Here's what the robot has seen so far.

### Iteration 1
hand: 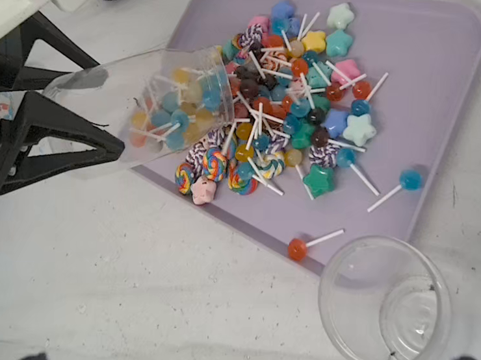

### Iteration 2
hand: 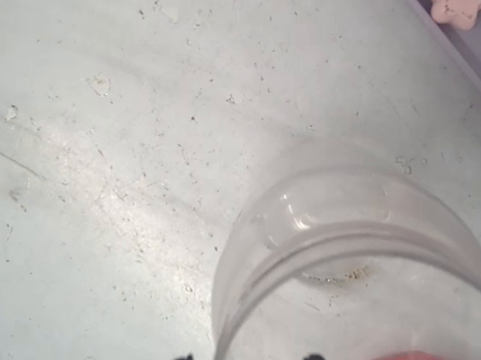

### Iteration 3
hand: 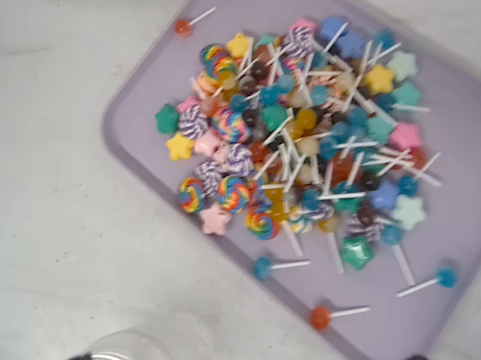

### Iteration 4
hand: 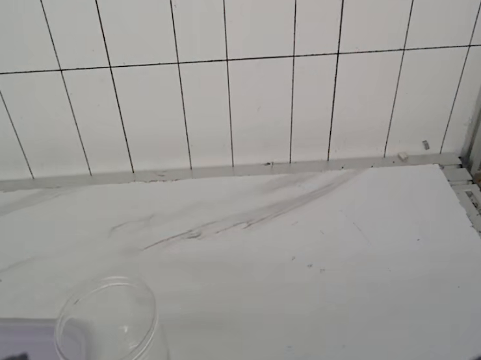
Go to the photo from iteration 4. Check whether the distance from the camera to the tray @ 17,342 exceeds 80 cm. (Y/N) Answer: N.
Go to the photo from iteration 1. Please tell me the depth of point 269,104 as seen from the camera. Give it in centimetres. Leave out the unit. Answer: 37.4
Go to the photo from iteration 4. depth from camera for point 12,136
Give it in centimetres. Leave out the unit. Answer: 53.9
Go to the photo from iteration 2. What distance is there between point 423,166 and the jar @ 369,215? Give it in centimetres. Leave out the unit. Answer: 3.2
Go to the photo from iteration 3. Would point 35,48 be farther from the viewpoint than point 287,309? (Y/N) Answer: Y.
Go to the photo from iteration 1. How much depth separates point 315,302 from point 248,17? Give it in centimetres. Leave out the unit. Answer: 11.7
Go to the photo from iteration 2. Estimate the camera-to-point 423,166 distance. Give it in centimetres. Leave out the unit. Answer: 19.6
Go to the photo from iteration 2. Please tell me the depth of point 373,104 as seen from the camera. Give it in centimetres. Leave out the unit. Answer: 19.4
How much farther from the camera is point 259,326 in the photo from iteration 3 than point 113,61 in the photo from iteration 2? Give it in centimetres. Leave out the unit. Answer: 13.7
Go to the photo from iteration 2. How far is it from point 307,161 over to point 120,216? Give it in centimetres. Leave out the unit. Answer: 9.5
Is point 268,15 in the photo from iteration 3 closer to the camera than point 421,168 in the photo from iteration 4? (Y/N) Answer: Y.
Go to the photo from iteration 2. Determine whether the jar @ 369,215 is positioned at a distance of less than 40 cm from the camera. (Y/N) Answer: Y.
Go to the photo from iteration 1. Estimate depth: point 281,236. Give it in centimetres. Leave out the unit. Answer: 34.7
